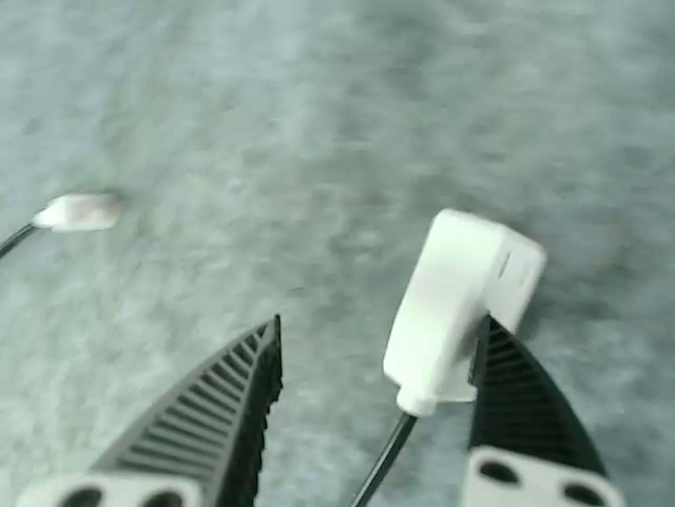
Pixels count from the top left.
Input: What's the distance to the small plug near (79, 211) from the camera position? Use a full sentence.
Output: The small plug near (79, 211) is at a depth of 7.7 inches.
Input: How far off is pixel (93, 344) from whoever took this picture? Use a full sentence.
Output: The z-distance from the camera to pixel (93, 344) is 8.3 inches.
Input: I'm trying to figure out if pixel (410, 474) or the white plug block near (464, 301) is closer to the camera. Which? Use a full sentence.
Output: Of pixel (410, 474) and the white plug block near (464, 301), the one in front from the camera's view is the white plug block near (464, 301).
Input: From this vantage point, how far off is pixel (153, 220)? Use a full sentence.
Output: The distance between the lens and pixel (153, 220) is 7.9 inches.
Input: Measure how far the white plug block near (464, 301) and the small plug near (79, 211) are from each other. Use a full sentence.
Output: From the white plug block near (464, 301) to the small plug near (79, 211) it is 6.3 inches.
